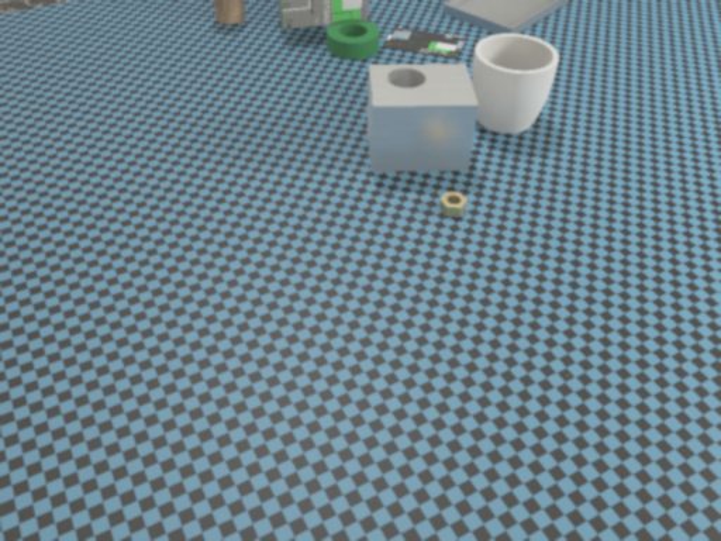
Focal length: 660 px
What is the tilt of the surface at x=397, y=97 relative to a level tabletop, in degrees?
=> 1
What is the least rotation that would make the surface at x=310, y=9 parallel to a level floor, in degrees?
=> 90
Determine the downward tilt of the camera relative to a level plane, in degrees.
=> 45
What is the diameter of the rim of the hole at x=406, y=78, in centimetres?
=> 3
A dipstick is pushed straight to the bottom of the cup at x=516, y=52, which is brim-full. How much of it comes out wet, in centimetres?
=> 6
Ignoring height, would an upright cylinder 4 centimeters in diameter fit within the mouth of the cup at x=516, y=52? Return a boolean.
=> True
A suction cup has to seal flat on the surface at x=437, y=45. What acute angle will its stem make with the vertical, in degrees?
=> 0
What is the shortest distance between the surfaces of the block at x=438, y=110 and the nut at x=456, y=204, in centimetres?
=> 4
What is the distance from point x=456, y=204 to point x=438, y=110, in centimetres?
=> 8
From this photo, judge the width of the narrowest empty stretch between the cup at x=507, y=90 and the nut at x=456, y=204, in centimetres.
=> 11
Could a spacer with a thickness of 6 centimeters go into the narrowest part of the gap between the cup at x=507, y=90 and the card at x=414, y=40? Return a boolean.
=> True
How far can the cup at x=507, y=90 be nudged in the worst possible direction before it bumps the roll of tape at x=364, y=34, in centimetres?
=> 14
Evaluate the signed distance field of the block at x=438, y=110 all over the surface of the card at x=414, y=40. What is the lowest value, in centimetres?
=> 14
